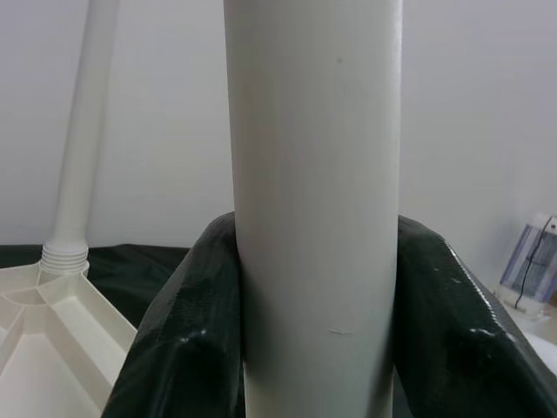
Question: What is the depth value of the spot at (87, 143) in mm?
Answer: 402

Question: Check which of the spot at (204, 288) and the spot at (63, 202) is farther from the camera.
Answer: spot at (63, 202)

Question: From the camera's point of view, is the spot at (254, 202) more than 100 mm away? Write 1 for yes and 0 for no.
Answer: 0

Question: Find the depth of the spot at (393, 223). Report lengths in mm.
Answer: 69

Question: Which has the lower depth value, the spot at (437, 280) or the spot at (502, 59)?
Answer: spot at (437, 280)

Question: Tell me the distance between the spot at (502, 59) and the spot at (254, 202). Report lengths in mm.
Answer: 944

